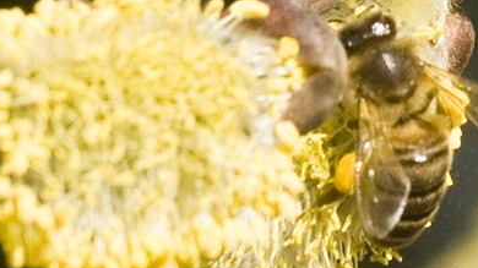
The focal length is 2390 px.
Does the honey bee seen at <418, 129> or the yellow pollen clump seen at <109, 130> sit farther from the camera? That's the honey bee.
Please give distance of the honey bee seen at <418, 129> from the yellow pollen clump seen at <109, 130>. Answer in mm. Looks like 27 mm.
